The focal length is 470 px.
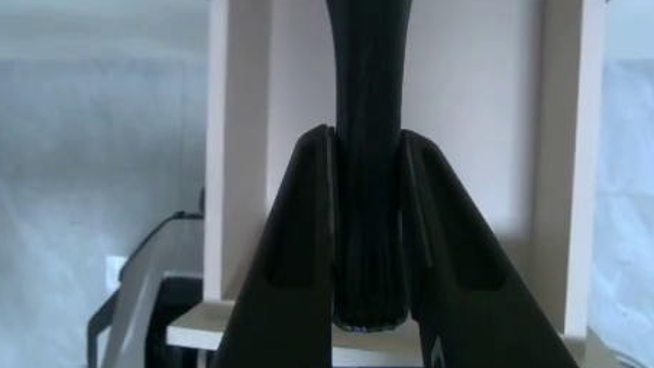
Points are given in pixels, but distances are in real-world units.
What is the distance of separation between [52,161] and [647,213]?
1.300m

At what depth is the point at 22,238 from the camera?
1.162 meters

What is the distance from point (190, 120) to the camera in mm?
1071

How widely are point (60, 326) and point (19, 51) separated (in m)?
0.694

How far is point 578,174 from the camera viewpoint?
43.3cm

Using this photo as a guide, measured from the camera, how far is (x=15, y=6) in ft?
1.631

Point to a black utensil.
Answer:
(362, 70)

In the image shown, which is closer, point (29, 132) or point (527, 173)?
point (527, 173)

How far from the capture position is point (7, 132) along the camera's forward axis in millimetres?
1133

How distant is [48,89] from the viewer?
3.639ft

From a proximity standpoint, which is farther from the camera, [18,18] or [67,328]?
[67,328]

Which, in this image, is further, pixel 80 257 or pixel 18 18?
pixel 80 257

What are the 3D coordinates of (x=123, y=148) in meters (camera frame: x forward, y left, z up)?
(1.104, 0.477, 0.084)

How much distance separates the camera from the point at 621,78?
2.855 ft

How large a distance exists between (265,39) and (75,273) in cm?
89.6

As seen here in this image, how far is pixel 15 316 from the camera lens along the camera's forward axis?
1195 mm

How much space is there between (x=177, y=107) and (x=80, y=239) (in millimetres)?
404

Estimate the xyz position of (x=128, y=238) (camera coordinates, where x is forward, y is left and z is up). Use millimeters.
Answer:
(1126, 471, -128)
